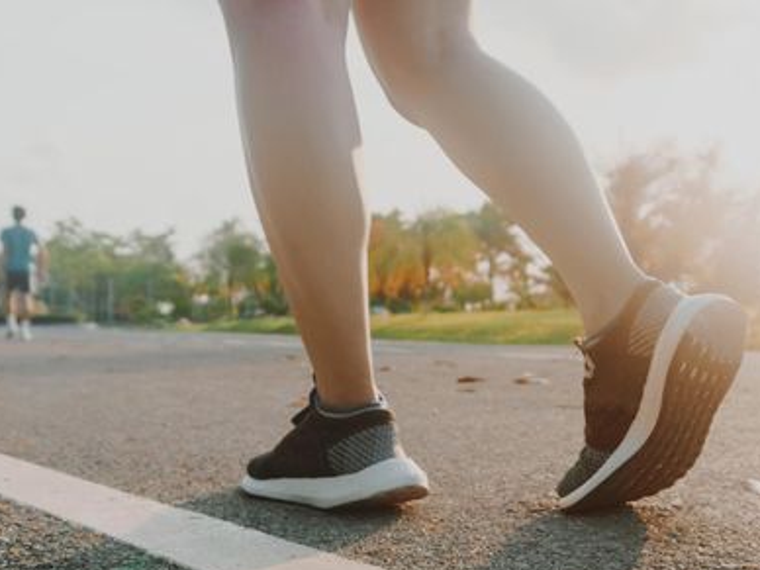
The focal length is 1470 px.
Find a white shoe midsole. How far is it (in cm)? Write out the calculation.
Location: (649, 394)
Endpoints: (570, 506), (702, 296)
Size in pixels = √((702 - 570)² + (506 - 296)²) = 248 px
True size ≈ 22.7 cm
Distance from the camera = focal length · true size / size in pixels = 1470 · 22.7 / 248 = 134.6 cm
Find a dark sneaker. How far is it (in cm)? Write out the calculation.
Location: (651, 394)
Endpoints: (586, 510), (704, 296)
Size in pixels = √((704 - 586)² + (510 - 296)²) = 244 px
True size ≈ 22.7 cm
Distance from the camera = focal length · true size / size in pixels = 1470 · 22.7 / 244 = 136.8 cm
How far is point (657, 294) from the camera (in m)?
1.394
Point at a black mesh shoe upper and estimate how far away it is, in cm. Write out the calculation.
Location: (617, 375)
Endpoints: (565, 494), (655, 281)
Size in pixels = √((655 - 565)² + (494 - 281)²) = 231 px
True size ≈ 22.0 cm
Distance from the camera = focal length · true size / size in pixels = 1470 · 22.0 / 231 = 140.0 cm
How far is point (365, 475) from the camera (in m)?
1.439
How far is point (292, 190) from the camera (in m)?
1.415
